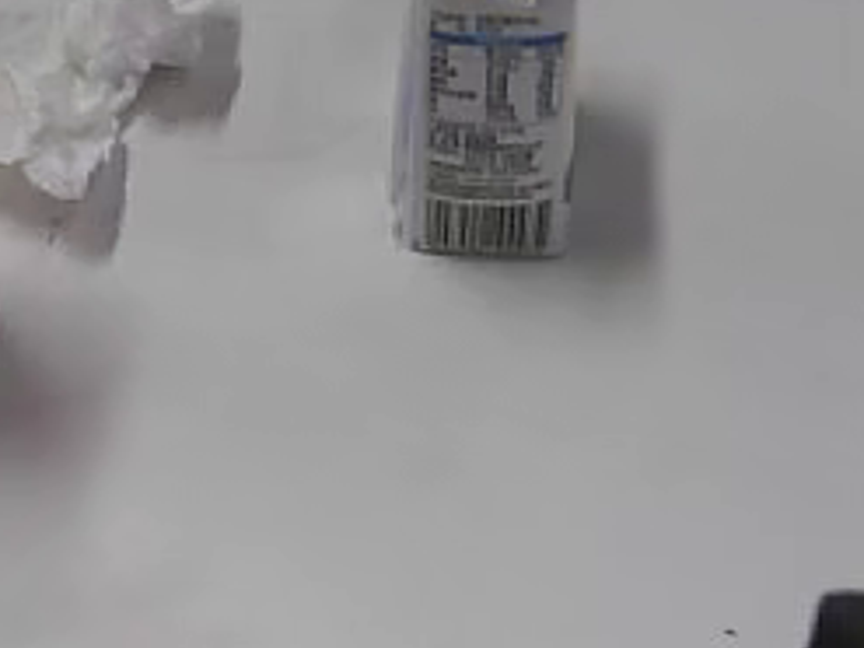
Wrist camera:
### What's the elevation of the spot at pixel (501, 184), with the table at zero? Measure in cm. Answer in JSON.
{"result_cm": 2.6}

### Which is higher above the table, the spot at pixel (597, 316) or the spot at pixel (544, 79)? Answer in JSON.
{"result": "spot at pixel (544, 79)"}

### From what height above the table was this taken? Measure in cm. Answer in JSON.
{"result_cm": 31.5}

